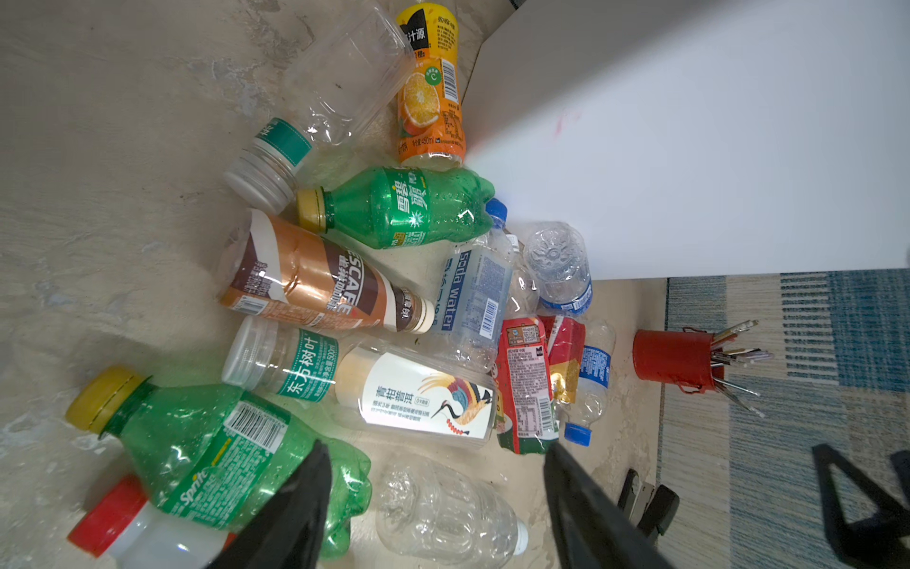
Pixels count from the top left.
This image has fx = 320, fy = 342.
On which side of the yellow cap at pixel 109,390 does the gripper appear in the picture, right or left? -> Right.
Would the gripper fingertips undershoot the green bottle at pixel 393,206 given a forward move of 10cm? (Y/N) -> Y.
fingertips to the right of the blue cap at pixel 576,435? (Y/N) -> N.
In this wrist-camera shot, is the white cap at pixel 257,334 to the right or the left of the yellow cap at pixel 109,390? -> Right.
